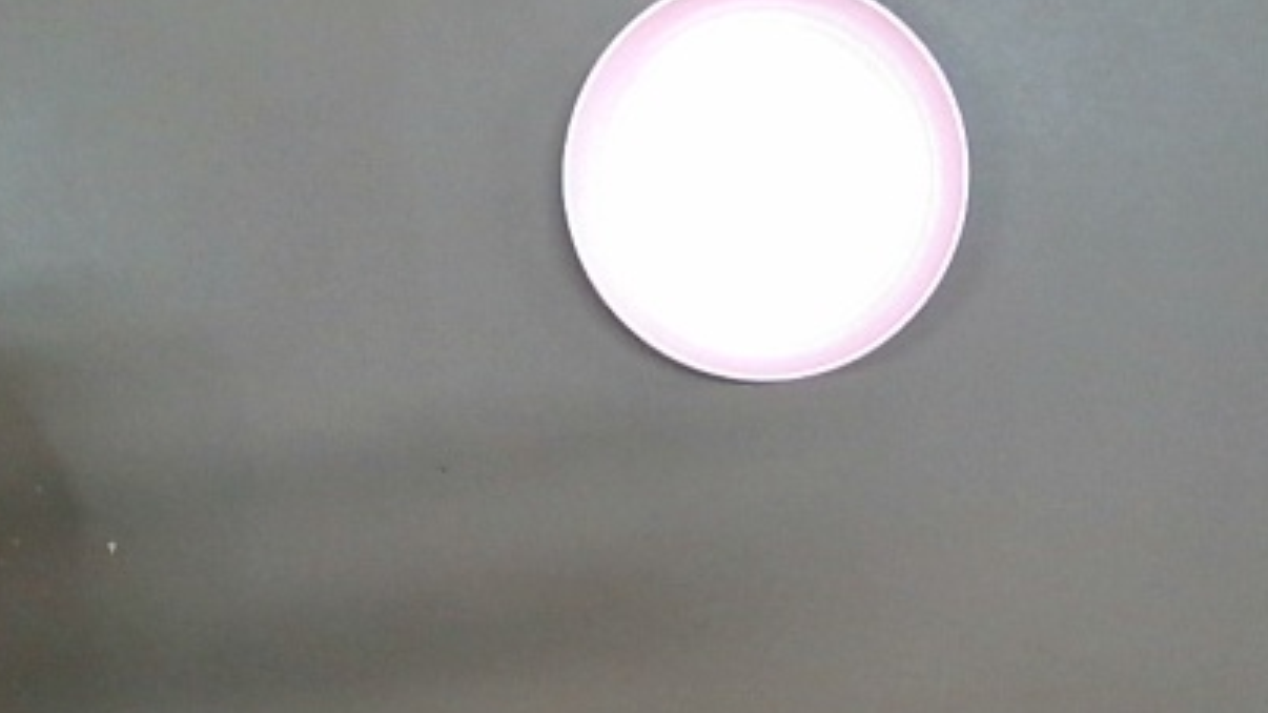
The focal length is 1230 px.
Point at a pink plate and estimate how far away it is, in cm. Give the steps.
Position in the image: (768, 175)
Endpoints: (563, 176), (966, 176)
Apparent span = 966 − 563 = 403 px
Actual span ≈ 19.5 cm
Depth = focal length × actual span / apparent span = 1230 × 19.5 / 403 = 59.5 cm
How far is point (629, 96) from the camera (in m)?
0.593
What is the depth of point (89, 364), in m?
0.631
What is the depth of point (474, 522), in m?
0.641
